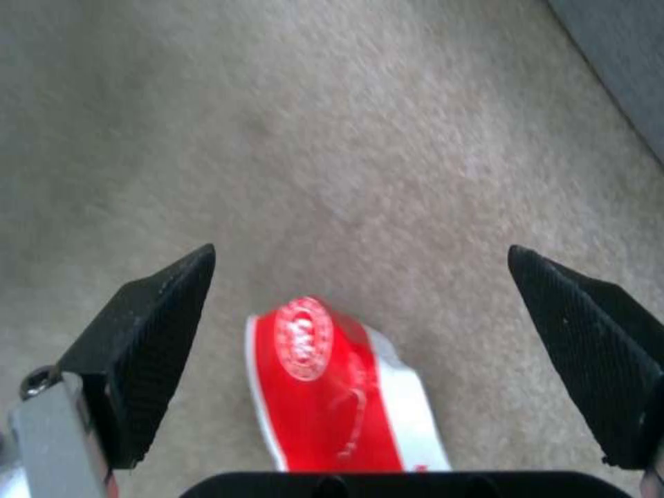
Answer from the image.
What's the as-the-crow-flies distance from the spot at <624, 443> to the spot at <561, 400> (cm)? Leave out the unit.
Answer: 20.5
What's the as-the-crow-flies distance from the spot at <610, 306> to the spot at <629, 378> (cm)? Leave out the unit.
Answer: 1.4
What's the as-the-crow-flies distance from the spot at <281, 299> to the spot at <534, 303> (cm)? Leave out the unit.
Answer: 19.7
Report the depth value at the spot at <629, 378>. Answer in cm. Leave out the unit.
Answer: 7.4
Tell me the distance from the viewpoint to the spot at <624, 443>. Answer in cm. Leave out the unit.
Answer: 7.5
Depth estimate for the spot at <534, 303>, please. Answer in cm. Leave out the unit.
Answer: 10.7
Is the spot at <610, 306> or is the spot at <281, 299> the farther one from the camera?
Answer: spot at <281, 299>
Depth estimate for the spot at <561, 400>, please. Answer in cm. Leave out the unit.
Answer: 24.5
